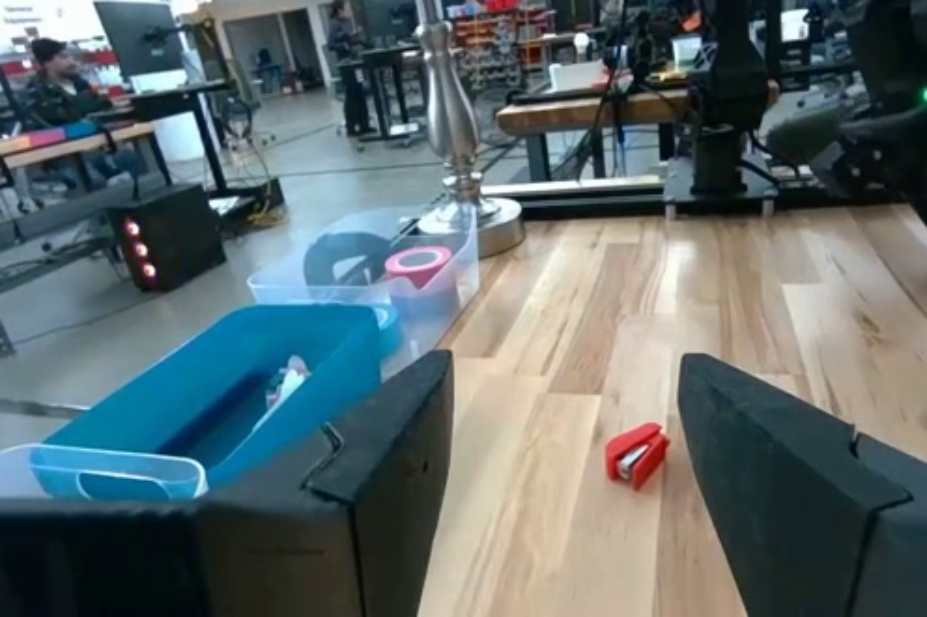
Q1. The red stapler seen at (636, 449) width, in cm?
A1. Close to 2.8 cm.

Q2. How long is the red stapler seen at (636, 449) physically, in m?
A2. 0.043 m, roughly.

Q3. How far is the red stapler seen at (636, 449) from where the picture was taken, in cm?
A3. It's 35.0 cm away.

